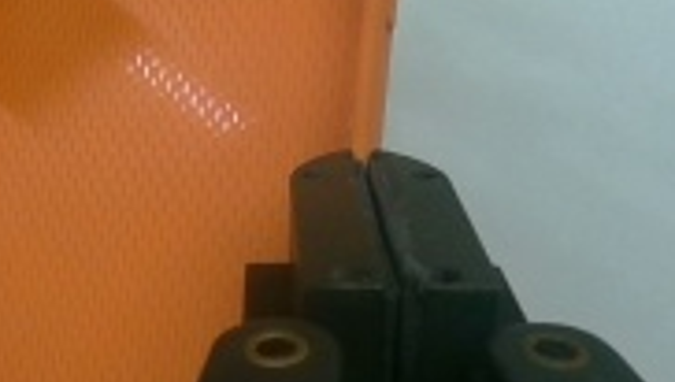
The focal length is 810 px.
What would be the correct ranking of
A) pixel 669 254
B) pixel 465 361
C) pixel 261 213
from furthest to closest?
pixel 669 254, pixel 261 213, pixel 465 361

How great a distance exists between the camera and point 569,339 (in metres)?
0.073

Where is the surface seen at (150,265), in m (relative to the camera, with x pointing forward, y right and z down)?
(0.112, -0.026, 0.010)

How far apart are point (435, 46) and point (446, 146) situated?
0.165 ft

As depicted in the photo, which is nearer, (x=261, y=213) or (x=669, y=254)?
(x=261, y=213)

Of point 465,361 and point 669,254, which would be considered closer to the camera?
point 465,361

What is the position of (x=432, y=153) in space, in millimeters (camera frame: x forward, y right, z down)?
(288, 33, -13)

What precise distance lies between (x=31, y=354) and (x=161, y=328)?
1.9 centimetres

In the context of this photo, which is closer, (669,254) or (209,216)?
(209,216)

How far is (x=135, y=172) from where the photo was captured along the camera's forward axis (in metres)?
0.115

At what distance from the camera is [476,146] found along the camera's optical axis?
0.948ft

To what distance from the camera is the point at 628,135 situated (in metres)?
0.288

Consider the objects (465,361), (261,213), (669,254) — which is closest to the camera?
(465,361)

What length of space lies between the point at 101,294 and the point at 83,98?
3.0 centimetres

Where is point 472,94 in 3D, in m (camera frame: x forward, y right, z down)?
(0.303, 0.050, -0.036)

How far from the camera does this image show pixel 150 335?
0.108 metres

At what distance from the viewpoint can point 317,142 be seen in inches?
4.39

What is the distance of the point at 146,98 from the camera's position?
11.8cm

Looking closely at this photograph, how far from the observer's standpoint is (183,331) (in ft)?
0.353

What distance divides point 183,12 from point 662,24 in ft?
0.826

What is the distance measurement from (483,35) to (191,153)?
228mm

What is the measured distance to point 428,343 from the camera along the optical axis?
0.243 feet
